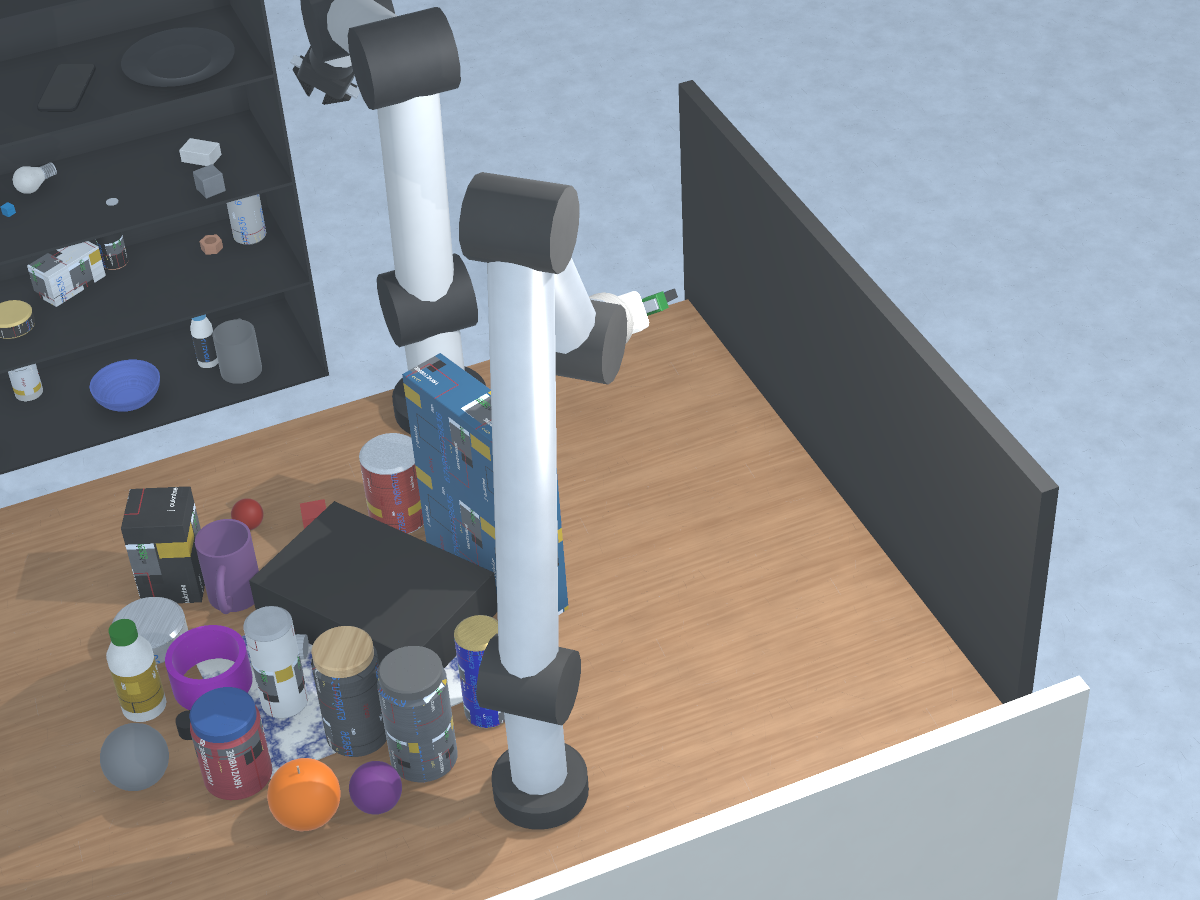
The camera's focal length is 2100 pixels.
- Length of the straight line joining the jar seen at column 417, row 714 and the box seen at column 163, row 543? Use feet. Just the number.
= 1.4
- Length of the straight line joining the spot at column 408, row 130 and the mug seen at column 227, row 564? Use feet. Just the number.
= 1.8
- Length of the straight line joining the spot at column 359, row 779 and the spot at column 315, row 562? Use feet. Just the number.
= 1.1
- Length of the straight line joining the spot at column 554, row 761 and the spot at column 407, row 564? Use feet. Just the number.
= 1.2
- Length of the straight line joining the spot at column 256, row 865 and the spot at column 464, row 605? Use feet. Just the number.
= 1.2
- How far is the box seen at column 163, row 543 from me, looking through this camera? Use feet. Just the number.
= 8.0
